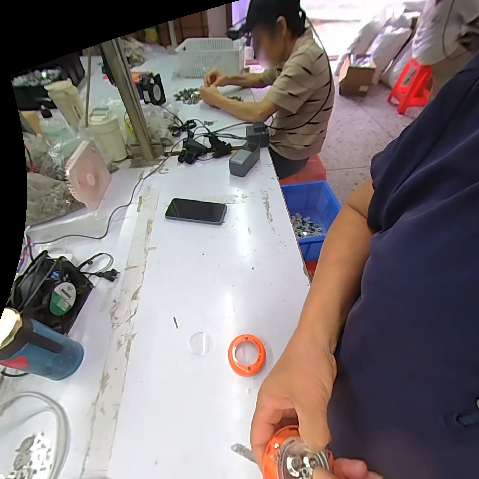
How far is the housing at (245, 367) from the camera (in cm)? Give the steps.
Edges: (246, 333), (246, 377)
True size ≈ 7.7 cm
Apparent size = 377 - 333 = 44 px
Focal length ≈ 240 px
Distance = focal length * true size / apparent size = 240 * 7.7 / 44 = 42.0 cm
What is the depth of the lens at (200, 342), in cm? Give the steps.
Edges: (200, 331), (200, 356)
True size ≈ 4.5 cm
Apparent size = 356 - 331 = 25 px
Distance = focal length * true size / apparent size = 240 * 4.5 / 25 = 43.2 cm
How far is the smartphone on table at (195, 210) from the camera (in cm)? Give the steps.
Edges: (167, 208), (225, 215)
True size ≈ 16.0 cm
Apparent size = sqrt((225 - 167)^2 + (215 - 208)^2) = 58 px
Distance = focal length * true size / apparent size = 240 * 16.0 / 58 = 66.2 cm
